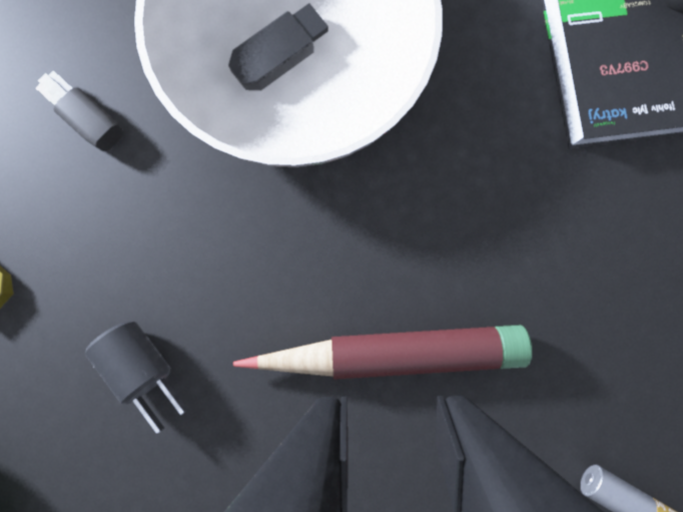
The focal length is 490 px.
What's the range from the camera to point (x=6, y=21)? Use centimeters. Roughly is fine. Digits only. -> 25
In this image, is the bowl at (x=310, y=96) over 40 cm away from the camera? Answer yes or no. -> No.
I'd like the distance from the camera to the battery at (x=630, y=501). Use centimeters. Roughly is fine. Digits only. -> 21
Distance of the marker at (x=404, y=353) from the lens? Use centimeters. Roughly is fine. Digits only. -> 21
